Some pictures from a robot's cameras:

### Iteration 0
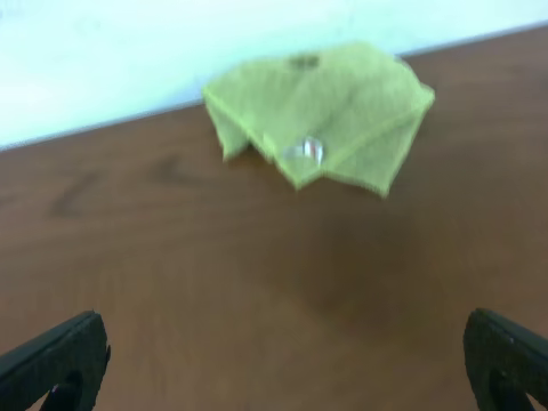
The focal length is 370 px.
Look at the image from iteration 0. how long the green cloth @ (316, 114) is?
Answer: 0.192 m

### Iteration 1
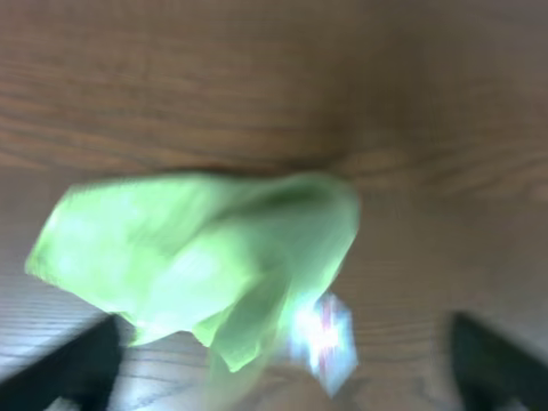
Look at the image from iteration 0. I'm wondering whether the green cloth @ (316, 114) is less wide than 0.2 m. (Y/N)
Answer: Y
